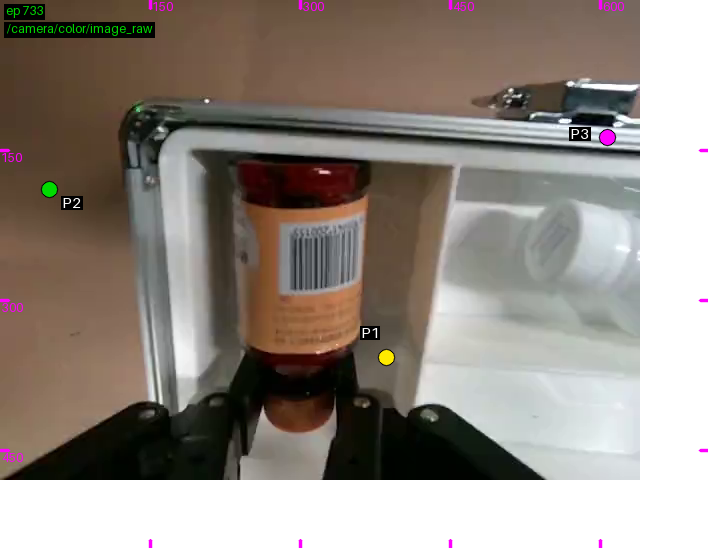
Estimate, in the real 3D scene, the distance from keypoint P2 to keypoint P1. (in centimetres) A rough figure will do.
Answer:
23
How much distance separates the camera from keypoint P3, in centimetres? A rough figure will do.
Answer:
10
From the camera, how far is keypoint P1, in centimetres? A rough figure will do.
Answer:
16
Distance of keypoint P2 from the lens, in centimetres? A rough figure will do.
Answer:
24
